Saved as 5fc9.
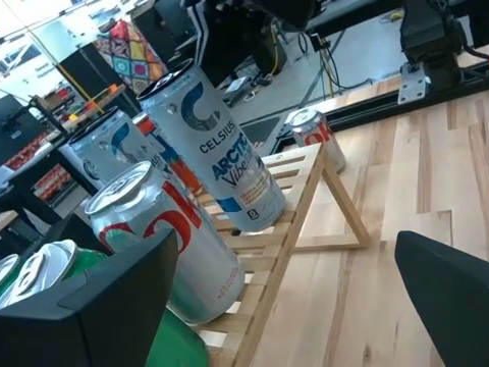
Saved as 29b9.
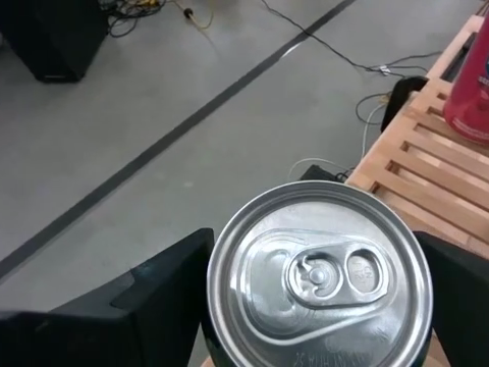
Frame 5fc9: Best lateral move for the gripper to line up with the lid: left.
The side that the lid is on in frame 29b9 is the right.
